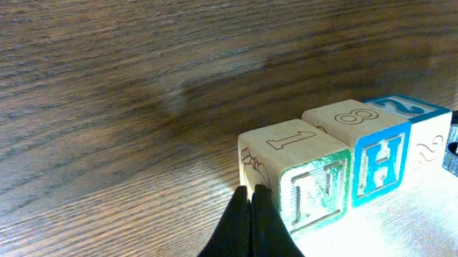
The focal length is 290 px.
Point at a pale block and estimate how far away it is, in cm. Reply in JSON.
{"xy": [296, 160], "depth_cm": 9.0}
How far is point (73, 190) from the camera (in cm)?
8.8
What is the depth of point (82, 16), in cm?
7.7
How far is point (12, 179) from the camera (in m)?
0.080
